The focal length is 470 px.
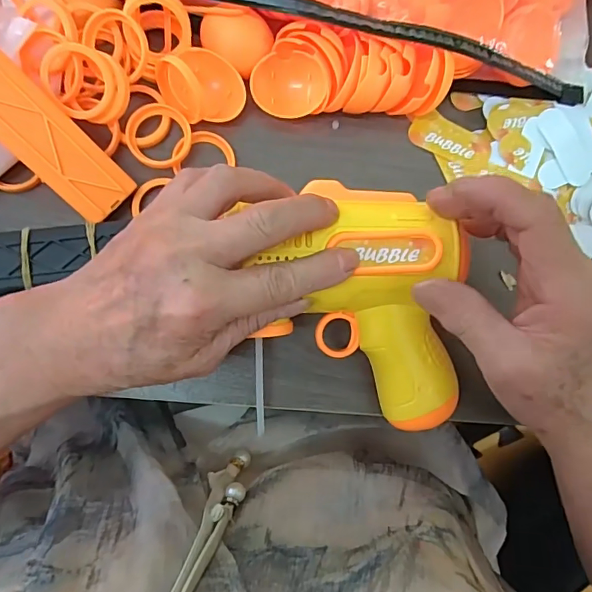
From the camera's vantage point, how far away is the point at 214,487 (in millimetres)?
226

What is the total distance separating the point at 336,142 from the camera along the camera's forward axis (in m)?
0.29

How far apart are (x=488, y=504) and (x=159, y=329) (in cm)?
33.8

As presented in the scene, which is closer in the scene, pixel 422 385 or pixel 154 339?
pixel 154 339

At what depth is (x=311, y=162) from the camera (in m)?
0.29

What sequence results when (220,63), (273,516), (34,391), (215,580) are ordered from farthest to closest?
1. (220,63)
2. (273,516)
3. (34,391)
4. (215,580)

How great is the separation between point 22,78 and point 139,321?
0.468 ft

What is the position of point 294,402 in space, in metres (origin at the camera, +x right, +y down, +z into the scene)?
(-0.001, 0.062, 0.270)

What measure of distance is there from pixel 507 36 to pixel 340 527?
28.6 cm

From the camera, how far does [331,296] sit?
9.08 inches

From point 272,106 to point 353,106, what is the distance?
0.159 feet

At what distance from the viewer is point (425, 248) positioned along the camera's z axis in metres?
0.22

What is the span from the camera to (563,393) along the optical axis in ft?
0.65

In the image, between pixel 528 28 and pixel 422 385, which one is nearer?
pixel 422 385

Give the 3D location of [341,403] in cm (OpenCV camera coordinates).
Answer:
(2.7, 6.3, 27.2)

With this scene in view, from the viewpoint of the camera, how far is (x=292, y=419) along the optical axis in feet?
0.92

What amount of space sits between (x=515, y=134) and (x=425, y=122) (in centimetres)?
5.6

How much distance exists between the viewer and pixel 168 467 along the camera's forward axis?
238mm

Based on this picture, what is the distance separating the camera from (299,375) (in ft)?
0.89

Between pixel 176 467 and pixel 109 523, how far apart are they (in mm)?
46

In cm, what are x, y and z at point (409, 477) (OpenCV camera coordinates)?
(6.4, 10.3, 26.0)

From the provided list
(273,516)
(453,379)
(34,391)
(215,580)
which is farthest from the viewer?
(453,379)

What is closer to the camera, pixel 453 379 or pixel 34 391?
pixel 34 391
